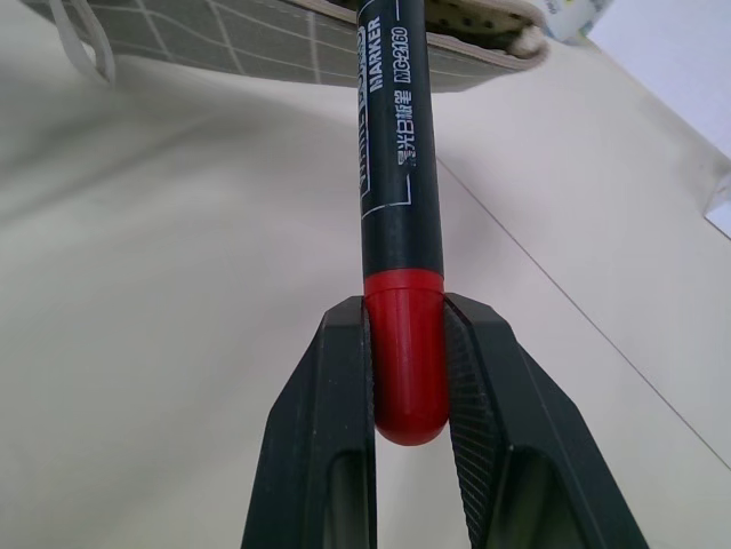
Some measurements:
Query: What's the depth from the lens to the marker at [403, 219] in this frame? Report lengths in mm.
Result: The camera is 94 mm from the marker at [403, 219].
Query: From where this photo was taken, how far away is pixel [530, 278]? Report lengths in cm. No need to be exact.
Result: Maybe 29 cm.
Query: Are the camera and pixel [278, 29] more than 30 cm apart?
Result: no
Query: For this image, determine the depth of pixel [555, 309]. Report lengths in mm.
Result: Around 277 mm.
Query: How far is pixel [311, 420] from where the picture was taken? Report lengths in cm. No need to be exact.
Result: Depth: 6 cm.
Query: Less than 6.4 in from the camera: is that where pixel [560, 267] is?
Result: no
